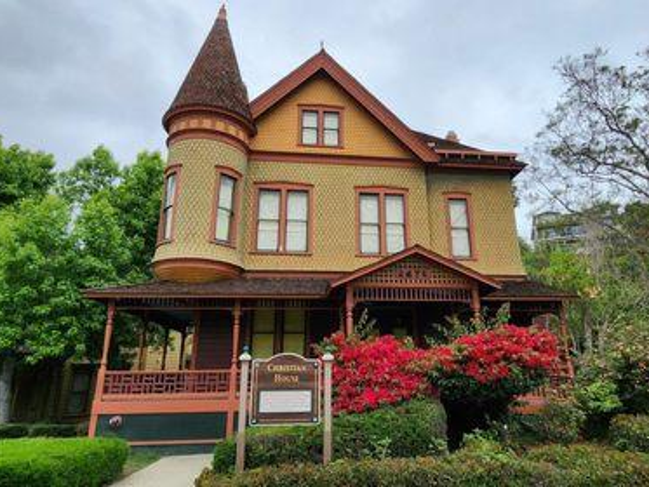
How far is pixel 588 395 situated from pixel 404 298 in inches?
191

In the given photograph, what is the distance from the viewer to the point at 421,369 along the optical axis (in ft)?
32.4

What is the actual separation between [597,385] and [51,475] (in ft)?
35.5

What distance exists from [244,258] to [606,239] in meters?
17.5

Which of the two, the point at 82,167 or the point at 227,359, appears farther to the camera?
the point at 82,167

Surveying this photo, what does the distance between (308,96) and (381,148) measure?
3.11m

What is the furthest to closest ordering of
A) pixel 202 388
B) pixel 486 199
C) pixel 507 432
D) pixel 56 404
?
pixel 56 404 → pixel 486 199 → pixel 202 388 → pixel 507 432

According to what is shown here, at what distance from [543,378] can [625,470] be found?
3.80 m

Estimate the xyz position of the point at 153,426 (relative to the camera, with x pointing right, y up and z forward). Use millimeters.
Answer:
(-4209, -4549, 12448)

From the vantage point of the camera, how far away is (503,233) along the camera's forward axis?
1624 cm

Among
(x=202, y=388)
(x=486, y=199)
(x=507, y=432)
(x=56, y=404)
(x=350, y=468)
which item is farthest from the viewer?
(x=56, y=404)

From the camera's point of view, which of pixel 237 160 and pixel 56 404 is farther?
pixel 56 404

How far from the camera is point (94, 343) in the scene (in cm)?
1869

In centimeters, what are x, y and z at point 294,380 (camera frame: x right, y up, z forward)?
(-45, -211, 765)

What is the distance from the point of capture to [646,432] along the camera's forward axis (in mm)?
8603

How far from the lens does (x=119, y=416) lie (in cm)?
1240

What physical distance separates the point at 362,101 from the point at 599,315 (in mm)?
15653

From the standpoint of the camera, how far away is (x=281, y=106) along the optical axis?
16.8 meters

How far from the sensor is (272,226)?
51.6 feet

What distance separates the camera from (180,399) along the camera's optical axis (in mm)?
12694

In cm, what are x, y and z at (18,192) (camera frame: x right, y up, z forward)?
(-1283, 216, 2137)

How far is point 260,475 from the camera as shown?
624cm
